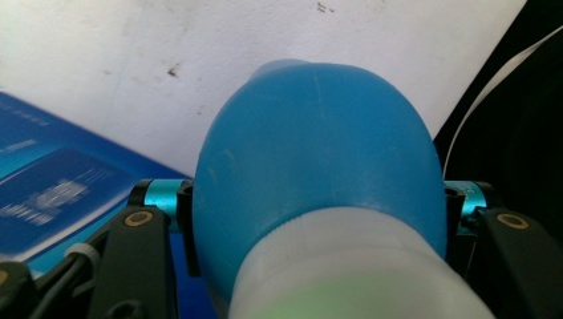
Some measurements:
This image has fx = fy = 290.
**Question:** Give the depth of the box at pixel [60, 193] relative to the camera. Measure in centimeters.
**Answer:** 18.2

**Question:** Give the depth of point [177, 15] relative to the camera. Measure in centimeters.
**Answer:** 24.6

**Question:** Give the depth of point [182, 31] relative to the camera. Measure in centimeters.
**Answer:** 25.1

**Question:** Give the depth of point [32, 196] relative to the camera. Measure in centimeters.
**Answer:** 16.8

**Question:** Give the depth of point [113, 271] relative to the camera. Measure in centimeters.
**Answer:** 6.3

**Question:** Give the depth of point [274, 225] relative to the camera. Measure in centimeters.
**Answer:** 7.2

